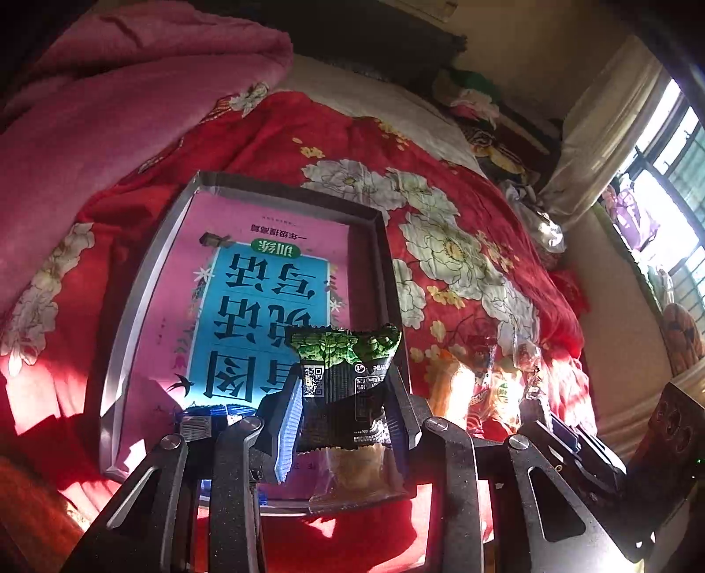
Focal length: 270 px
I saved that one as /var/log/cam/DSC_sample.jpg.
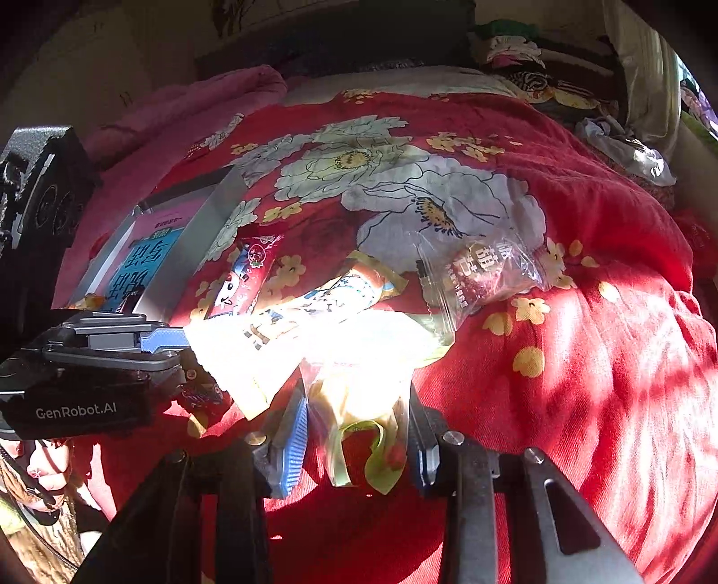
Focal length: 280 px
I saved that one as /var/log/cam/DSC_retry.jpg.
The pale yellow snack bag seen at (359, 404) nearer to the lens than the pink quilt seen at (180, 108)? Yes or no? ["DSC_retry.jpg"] yes
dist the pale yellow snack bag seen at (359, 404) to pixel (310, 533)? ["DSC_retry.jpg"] 6.3 cm
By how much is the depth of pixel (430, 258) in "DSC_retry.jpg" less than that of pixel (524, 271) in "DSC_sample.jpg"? 29.9 cm
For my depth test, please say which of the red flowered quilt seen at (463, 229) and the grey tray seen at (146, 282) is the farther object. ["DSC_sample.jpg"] the red flowered quilt
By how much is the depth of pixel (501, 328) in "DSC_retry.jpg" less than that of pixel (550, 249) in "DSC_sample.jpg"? 100.9 cm
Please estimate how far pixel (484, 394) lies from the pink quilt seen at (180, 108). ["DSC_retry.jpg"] 99.1 cm
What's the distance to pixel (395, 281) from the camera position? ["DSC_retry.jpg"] 15.0 cm
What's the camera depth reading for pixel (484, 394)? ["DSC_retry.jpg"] 11.1 cm
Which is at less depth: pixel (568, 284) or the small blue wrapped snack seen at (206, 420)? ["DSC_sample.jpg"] the small blue wrapped snack seen at (206, 420)
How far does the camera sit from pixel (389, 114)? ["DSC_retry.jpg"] 36.5 cm
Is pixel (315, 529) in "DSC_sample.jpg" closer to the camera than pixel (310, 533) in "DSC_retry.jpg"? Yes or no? no
